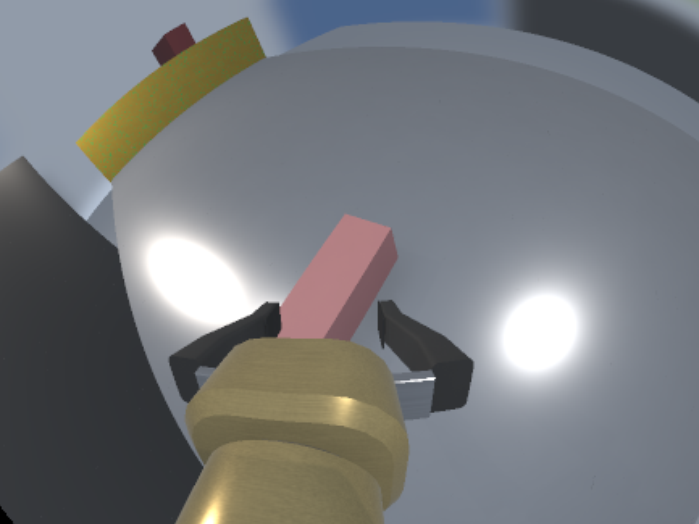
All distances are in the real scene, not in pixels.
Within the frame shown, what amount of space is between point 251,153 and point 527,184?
0.517 metres

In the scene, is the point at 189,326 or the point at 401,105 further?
the point at 401,105

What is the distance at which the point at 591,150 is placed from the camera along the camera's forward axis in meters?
0.296

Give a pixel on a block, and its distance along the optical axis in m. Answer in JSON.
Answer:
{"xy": [339, 282], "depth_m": 0.241}

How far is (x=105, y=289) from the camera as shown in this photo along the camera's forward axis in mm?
728

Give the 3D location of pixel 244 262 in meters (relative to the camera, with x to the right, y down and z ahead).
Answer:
(-0.146, 0.001, 0.363)

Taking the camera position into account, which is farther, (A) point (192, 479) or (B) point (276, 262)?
(A) point (192, 479)

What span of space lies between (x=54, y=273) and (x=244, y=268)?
74.1 cm

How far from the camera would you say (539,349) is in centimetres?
20.5

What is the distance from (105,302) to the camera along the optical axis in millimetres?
673

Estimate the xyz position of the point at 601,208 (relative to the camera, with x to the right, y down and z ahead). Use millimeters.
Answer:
(331, -66, 248)

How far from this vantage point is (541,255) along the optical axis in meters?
0.249

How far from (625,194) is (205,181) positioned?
775mm

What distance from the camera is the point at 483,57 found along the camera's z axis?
548 millimetres

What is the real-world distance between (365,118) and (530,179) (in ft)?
1.061

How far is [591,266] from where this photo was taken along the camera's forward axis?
0.726 feet

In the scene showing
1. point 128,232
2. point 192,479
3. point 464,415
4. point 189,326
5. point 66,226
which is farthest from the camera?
point 66,226

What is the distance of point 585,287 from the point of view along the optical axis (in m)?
0.214
